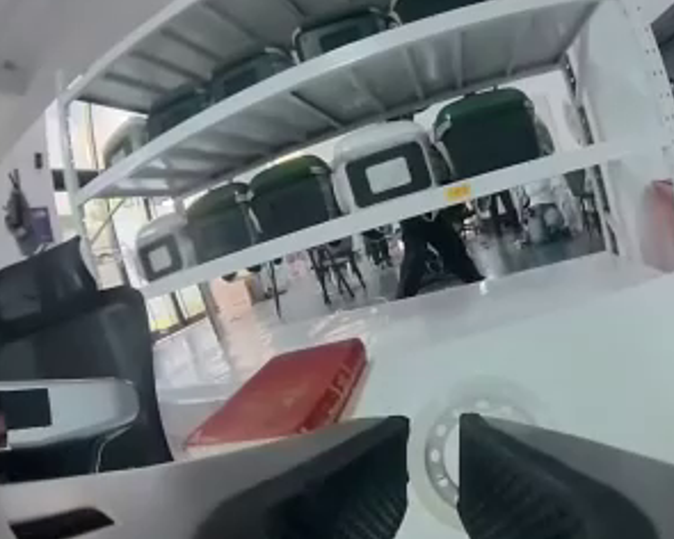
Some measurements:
Query: whats closer to the camera the spot at pixel (462, 53) or the spot at pixel (348, 113)
Result: spot at pixel (462, 53)
Query: Using depth, how far is the spot at pixel (462, 53) from the spot at pixel (337, 151), in cm? Roughly is fine. Number only.
Result: 53
Query: What depth does the camera see the spot at pixel (423, 110) at, in cm? Roughly is fine. Number only.
Result: 138
Query: Checking: how far is the spot at pixel (423, 151) from my camera right now, in cm? Roughly is fine. Number only.
Result: 96
Query: Camera distance of the spot at pixel (442, 170), in cm? Roughly is fine. Number only.
Result: 96
Query: Is the spot at pixel (337, 151) more remote from the camera than the spot at pixel (490, 288)? Return a boolean.
Result: False
Query: Could you tell me how far apart the spot at pixel (442, 170) and the spot at pixel (490, 288) really are, in cm? Roughly is fine. Number only.
Result: 61
